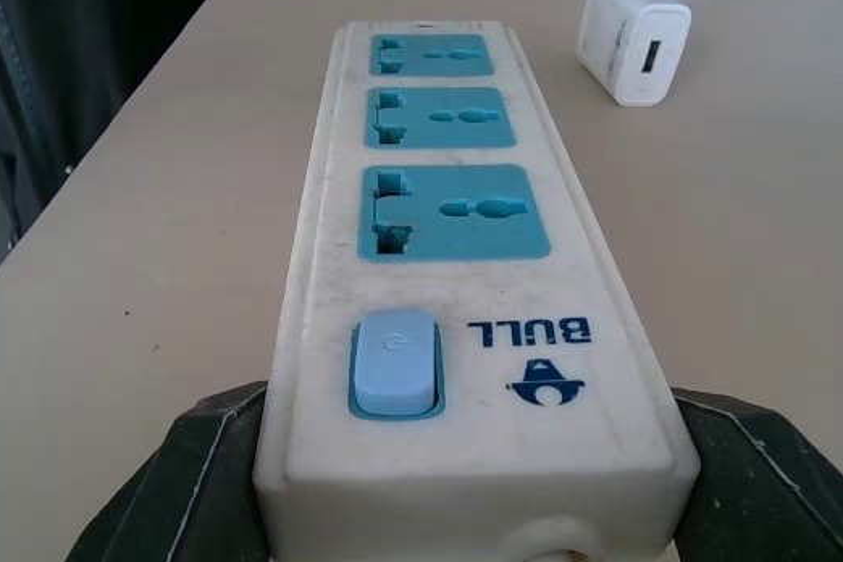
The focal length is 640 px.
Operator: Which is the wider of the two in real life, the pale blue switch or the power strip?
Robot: The power strip
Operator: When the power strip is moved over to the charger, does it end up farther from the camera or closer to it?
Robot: Farther
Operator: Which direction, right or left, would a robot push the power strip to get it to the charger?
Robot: Right
